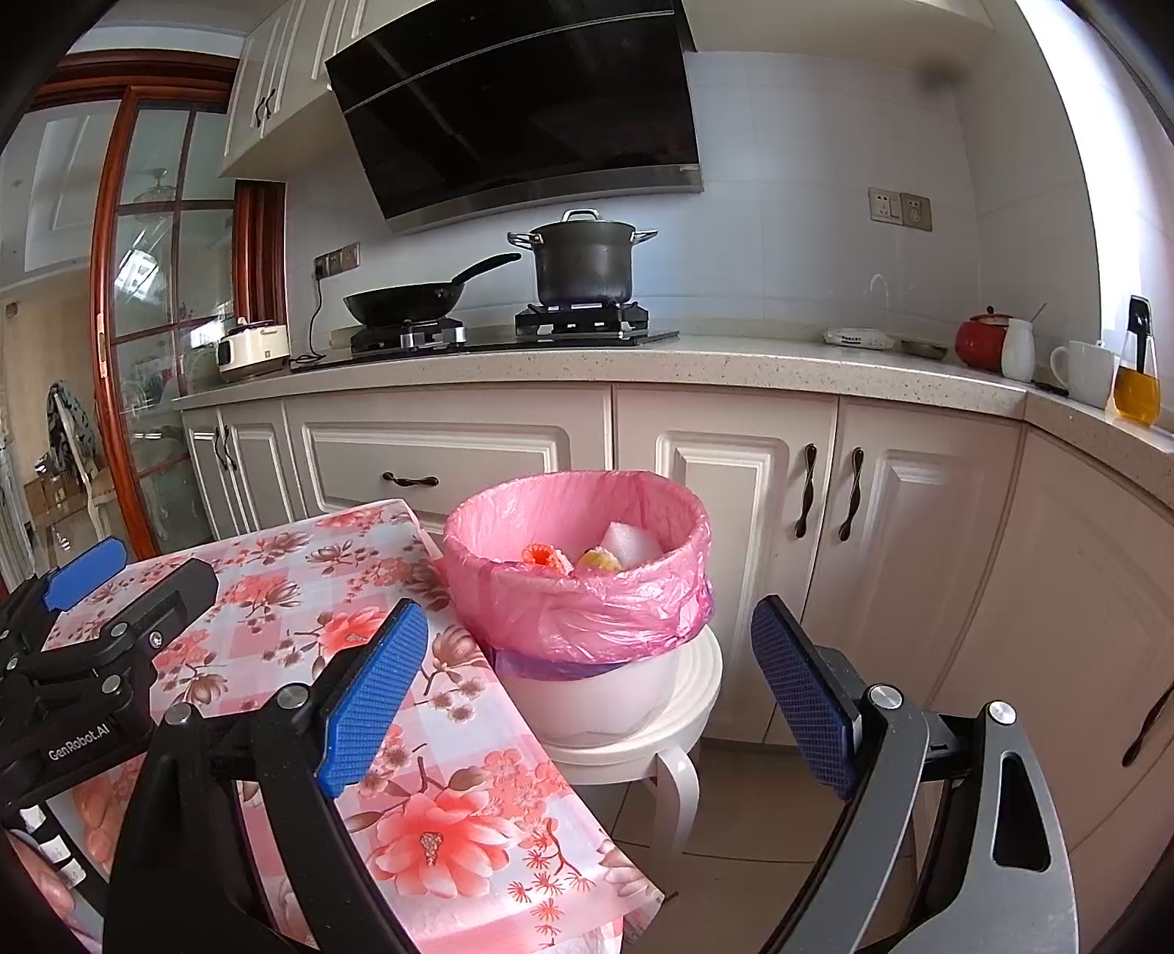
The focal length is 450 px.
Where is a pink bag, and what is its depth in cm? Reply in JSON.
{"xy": [588, 614], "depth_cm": 31.3}
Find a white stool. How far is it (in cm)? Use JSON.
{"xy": [658, 750], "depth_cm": 41.5}
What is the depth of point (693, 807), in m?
0.411
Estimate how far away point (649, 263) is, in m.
1.023
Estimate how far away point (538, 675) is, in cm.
34.2
